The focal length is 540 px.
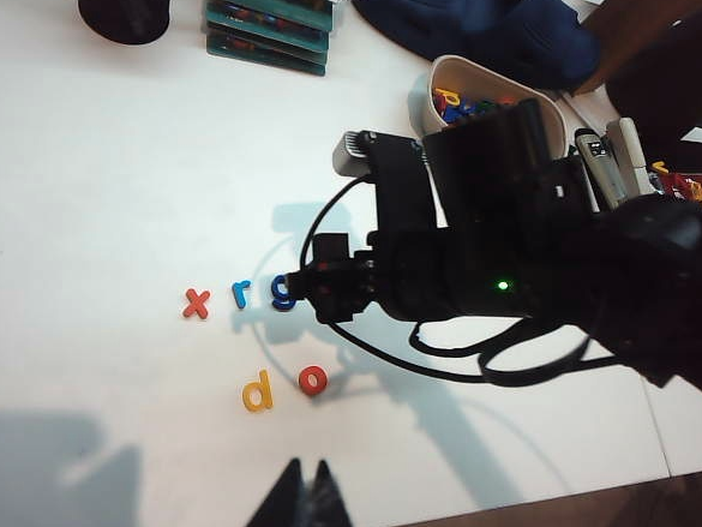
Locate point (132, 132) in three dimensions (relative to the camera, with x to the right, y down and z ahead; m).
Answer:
(-0.201, -0.121, 0.509)

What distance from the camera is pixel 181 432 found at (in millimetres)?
427

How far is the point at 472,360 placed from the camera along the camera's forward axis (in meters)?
0.55

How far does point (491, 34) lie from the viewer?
63.8 cm

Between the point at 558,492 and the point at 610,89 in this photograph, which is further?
the point at 610,89

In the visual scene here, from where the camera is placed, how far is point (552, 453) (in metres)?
0.54

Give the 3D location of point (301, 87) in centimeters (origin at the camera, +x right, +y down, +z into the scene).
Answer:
(-5.4, -19.4, 60.2)

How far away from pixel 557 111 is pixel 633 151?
0.355 feet

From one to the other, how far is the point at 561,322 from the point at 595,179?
0.54m

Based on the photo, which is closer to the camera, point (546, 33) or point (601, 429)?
point (601, 429)

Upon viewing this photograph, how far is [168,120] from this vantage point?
52.7 cm

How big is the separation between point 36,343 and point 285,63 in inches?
14.82

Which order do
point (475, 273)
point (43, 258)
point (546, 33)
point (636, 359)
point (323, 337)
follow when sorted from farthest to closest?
point (546, 33) > point (323, 337) > point (43, 258) > point (475, 273) > point (636, 359)

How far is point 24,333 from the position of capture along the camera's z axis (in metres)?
0.42

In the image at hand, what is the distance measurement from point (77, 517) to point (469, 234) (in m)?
0.33

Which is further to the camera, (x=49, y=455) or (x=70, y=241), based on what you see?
(x=70, y=241)

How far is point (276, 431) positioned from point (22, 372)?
7.66 inches

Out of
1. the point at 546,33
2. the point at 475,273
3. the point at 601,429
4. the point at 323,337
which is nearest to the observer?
the point at 475,273

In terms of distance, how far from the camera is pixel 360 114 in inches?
24.29

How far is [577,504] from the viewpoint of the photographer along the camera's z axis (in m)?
1.22

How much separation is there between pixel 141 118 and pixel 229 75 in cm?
10.8

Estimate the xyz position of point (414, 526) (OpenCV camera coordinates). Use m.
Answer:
(0.055, 0.226, 0.470)

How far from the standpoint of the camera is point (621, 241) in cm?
23.3
